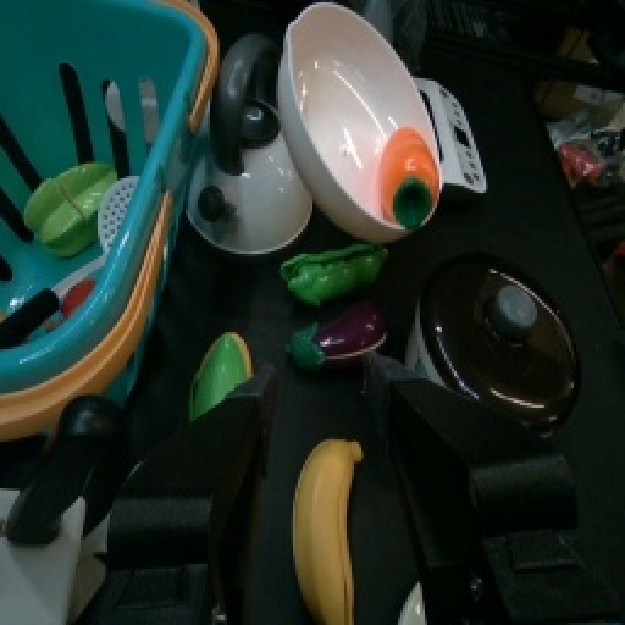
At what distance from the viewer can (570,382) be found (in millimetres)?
249

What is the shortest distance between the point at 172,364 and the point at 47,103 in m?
0.19

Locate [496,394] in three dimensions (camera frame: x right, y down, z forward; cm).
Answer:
(11.4, 3.7, 23.7)

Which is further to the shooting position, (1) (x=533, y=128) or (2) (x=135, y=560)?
(1) (x=533, y=128)

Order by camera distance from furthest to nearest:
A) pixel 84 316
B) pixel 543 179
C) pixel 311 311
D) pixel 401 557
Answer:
pixel 543 179 → pixel 311 311 → pixel 401 557 → pixel 84 316

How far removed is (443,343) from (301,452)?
113 mm

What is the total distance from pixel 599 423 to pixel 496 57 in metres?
0.49

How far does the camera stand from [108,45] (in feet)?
0.94

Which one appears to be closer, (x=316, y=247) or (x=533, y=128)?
(x=316, y=247)

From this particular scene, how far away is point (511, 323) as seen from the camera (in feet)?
0.81

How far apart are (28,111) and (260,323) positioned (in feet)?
0.74

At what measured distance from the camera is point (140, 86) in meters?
0.30

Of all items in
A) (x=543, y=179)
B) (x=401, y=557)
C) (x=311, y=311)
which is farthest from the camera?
(x=543, y=179)

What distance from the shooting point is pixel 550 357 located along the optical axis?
0.831ft

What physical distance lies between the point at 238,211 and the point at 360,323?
0.12m

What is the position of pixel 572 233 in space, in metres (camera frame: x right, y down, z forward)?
(0.296, -0.071, 0.434)

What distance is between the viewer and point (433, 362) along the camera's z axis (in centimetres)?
25.1

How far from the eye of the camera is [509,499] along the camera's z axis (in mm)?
71

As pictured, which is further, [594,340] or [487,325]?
[594,340]

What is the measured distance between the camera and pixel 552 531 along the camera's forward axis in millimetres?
72

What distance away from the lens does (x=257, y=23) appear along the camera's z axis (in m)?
0.56

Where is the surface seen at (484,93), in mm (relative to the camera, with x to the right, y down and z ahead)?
(248, -242, 551)
